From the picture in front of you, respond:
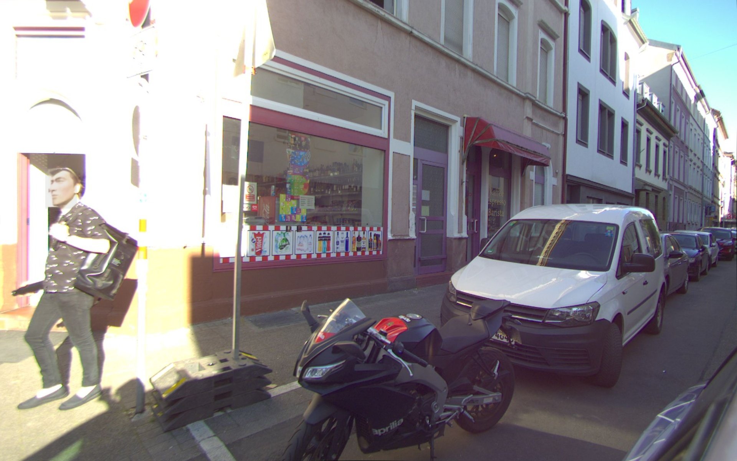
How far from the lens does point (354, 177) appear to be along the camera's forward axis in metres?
8.28

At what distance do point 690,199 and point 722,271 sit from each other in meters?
27.2

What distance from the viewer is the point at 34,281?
117 inches

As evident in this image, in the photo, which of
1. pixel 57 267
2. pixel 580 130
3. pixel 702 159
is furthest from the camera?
pixel 702 159

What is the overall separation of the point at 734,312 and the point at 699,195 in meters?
41.8

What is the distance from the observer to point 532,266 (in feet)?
13.7

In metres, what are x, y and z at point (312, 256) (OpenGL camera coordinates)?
(-0.83, -0.48, -6.19)

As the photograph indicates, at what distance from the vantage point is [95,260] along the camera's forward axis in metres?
2.88

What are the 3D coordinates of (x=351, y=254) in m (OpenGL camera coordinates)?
(-0.22, -0.48, -6.76)

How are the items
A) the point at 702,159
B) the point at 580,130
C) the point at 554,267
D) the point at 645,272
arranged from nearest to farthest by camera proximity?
the point at 554,267 → the point at 645,272 → the point at 580,130 → the point at 702,159

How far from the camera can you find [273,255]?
5.75 meters

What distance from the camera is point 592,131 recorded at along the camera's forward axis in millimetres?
15562

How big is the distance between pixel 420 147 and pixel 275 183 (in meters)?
3.69

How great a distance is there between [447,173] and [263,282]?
5.26m

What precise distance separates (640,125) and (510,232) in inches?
857

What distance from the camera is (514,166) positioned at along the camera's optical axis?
1135 cm

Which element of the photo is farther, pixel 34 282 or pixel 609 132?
pixel 609 132

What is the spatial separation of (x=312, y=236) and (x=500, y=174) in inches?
269

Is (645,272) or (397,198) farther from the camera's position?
(397,198)

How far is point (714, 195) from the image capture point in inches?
1812

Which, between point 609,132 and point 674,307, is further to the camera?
point 609,132

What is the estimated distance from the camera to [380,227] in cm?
730

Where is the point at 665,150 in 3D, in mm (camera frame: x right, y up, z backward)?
(20860, 4995, -26329)
